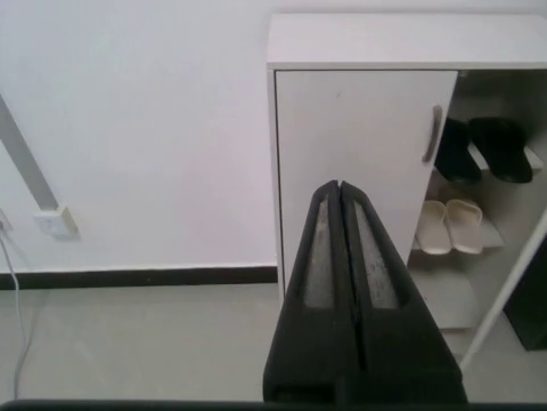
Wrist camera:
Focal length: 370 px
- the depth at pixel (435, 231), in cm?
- 82.3cm
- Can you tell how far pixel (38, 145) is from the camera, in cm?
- 90.4cm
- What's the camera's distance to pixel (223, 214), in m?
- 1.024m
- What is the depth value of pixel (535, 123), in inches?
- 27.2in
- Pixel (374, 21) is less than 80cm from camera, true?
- yes
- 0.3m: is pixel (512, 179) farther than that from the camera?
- yes
